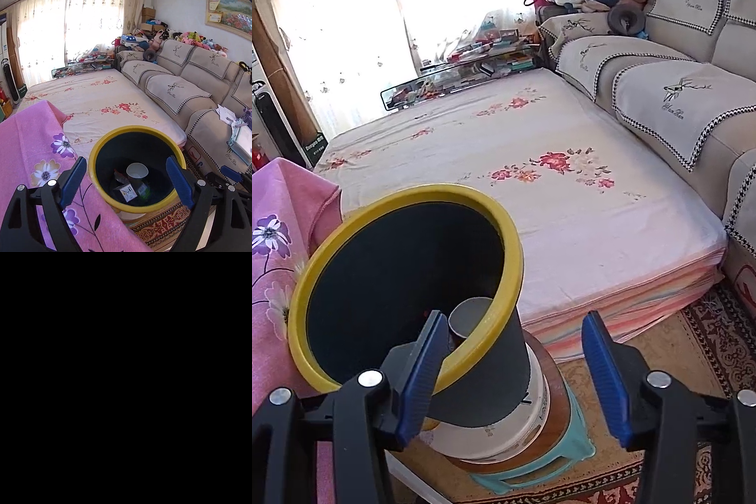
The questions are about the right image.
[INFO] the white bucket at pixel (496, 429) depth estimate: 37.2 cm
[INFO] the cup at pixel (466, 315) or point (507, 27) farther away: point (507, 27)
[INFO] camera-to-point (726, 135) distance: 64.1 cm
